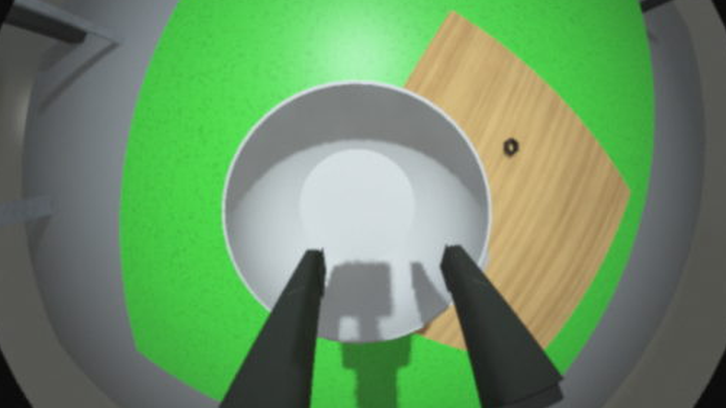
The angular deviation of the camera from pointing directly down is 10 degrees.
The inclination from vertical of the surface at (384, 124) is 38 degrees.
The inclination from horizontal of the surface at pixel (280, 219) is 44 degrees.
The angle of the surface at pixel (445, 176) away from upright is 34 degrees.
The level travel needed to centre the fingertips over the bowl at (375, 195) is 0.014 m.
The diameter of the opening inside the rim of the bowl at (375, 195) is 0.153 m.
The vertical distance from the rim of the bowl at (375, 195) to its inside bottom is 0.059 m.
